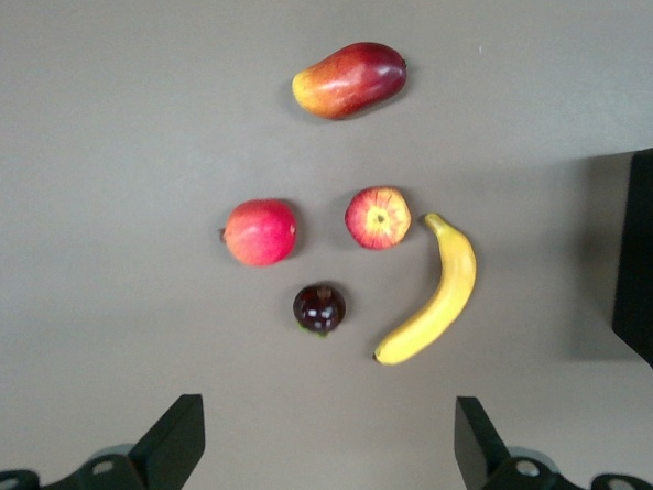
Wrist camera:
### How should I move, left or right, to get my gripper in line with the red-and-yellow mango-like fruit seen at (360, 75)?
I'd say right.

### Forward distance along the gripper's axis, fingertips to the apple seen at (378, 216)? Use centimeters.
29.4 centimeters from the fingertips.

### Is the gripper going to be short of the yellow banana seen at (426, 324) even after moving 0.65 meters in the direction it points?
no

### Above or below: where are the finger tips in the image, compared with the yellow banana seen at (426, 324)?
In the image, the finger tips are below the yellow banana seen at (426, 324).

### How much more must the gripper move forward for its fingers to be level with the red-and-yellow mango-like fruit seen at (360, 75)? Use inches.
11.5 inches in the pointing direction.

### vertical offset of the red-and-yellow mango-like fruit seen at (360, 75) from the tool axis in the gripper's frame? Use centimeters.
It's 22.3 centimeters up.

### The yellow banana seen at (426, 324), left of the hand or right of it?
Going by the photo, right.

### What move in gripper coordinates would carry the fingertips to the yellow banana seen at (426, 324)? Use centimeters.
It's 9.2 centimeters right, 4.6 centimeters down and 33.2 centimeters forward.

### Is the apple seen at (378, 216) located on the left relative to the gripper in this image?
no

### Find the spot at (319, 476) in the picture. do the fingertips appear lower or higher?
In the picture, the fingertips appear higher than the spot at (319, 476).

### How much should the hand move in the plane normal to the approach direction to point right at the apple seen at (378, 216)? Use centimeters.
To center the apple seen at (378, 216) on the tool axis, the gripper moves 3.3 centimeters right and 8.0 centimeters up.

